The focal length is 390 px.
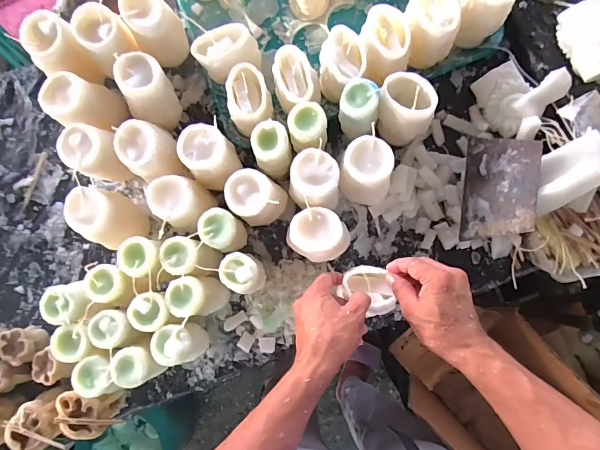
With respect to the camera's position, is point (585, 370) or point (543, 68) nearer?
point (543, 68)

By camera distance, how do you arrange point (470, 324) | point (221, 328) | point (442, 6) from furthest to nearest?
point (221, 328), point (442, 6), point (470, 324)

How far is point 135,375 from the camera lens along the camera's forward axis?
47.4cm

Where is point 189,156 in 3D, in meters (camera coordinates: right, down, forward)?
(-0.146, -0.089, 0.518)

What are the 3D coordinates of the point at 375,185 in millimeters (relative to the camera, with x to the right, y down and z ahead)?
(98, -50, 502)

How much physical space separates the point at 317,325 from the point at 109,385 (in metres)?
0.30

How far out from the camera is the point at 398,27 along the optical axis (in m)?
0.53

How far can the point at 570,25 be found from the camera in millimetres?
526

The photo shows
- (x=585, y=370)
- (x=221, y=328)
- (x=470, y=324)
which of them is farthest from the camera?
(x=585, y=370)

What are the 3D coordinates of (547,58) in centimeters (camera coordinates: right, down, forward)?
(34.3, -23.0, 54.9)

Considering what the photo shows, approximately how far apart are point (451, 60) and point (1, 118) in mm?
723

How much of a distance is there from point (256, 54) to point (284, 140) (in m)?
0.15

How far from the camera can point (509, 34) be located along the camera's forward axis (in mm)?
579

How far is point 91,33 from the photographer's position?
546mm

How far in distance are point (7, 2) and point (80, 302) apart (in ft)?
4.90

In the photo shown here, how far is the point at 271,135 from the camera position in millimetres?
512

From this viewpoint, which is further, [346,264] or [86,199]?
[346,264]

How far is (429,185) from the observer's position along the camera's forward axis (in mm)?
564

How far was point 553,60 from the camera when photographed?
21.52 inches

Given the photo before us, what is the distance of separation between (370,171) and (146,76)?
0.32 m

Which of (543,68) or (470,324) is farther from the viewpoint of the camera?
(543,68)

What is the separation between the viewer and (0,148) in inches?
25.37

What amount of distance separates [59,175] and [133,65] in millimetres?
242
